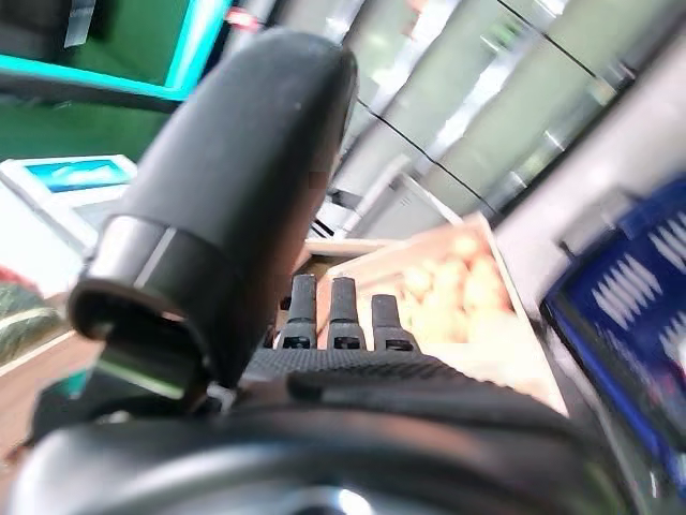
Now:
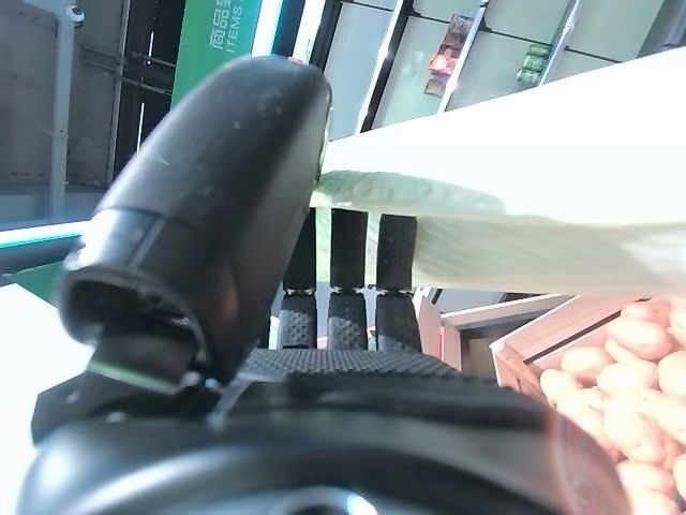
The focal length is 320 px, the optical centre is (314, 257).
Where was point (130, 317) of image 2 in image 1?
on the gripper
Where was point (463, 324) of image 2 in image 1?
[316, 250]
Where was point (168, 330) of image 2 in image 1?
on the gripper
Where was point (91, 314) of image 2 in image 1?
on the gripper
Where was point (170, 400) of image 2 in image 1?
on the gripper
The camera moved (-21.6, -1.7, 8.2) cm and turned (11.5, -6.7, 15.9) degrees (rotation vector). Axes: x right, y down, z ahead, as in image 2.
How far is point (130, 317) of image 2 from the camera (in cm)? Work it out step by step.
Match in image 1: it moves with the camera, so can't triangulate
Depth ≈ 5.4 cm
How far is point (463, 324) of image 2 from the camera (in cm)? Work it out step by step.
Match in image 1: (316, 250)
Lens distortion: small
With the camera's turn undone = (316, 250) rotated by (-11.5, 6.7, -15.9) degrees = (361, 309)
Parallax in x = 361 - 463 = -102 px
Pixels from centre = 361 - 314 = 47 px
Depth = (focal length * move right - pixels from centre * move ahead) / parallax = (320 * (-21.6) - 47 * 8.2) / (-102) = (-6912 - 385.4) / (-102) = -7297.4 / (-102) = 71.5 cm
